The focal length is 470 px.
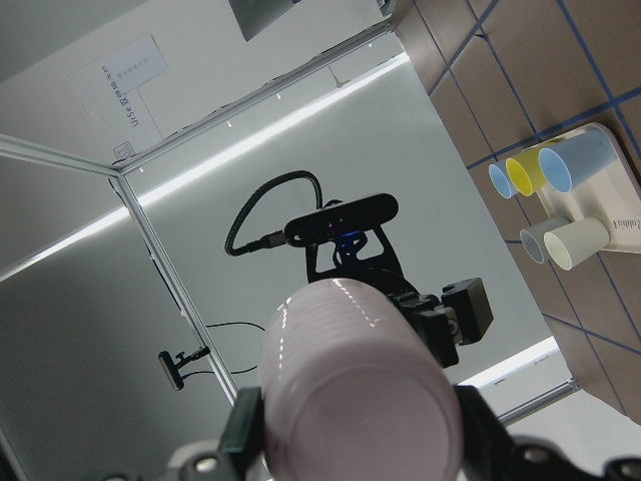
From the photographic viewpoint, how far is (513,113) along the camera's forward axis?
926mm

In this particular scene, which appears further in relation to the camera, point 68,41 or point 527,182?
point 68,41

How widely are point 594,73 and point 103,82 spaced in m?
2.452

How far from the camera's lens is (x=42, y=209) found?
2405 mm

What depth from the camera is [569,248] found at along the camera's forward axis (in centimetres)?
81.7

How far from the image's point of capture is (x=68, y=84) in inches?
96.83

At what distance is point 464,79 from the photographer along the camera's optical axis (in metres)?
1.057

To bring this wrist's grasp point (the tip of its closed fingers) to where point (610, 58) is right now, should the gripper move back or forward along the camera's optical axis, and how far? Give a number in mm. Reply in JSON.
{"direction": "forward", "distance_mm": 444}

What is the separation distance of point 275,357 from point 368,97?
93.21 inches

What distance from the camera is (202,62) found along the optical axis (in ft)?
8.046

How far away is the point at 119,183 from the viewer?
1.334 m

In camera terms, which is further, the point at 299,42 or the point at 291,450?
the point at 299,42

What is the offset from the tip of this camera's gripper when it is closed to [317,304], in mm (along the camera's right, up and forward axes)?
(-13, 34, 13)

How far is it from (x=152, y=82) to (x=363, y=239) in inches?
96.48

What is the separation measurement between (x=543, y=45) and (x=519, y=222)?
54.1cm

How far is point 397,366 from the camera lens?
12.9 cm

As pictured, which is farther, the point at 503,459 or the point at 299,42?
the point at 299,42

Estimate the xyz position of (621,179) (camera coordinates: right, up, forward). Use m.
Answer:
(0.454, 0.092, 0.705)

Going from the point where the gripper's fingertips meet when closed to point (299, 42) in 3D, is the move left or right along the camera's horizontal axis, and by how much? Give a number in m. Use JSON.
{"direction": "left", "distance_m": 0.131}

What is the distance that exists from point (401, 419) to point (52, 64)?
2911mm

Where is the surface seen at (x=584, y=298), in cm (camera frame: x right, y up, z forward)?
(58.4, -12.8, 103.8)

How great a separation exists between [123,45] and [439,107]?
6.245 ft

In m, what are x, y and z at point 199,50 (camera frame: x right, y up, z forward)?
(-0.646, 0.999, 2.448)

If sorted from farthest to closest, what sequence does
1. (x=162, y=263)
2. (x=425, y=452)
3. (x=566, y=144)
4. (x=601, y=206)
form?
(x=162, y=263)
(x=601, y=206)
(x=566, y=144)
(x=425, y=452)

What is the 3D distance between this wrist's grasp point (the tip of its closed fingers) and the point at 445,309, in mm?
90

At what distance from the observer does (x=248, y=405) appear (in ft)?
0.457

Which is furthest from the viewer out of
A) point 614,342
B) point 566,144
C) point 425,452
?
point 614,342
